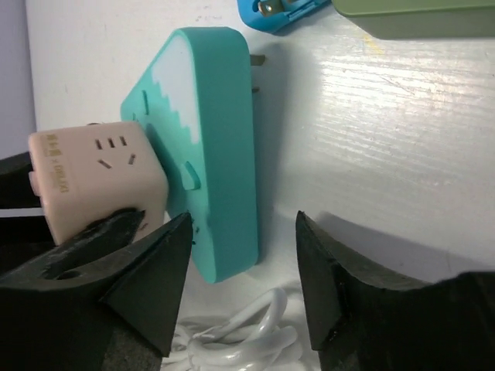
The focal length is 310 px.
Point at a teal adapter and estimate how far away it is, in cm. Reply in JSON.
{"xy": [220, 154], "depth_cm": 14.0}
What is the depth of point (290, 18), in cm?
13.8
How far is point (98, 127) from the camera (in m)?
0.17
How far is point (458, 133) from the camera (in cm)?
10.6
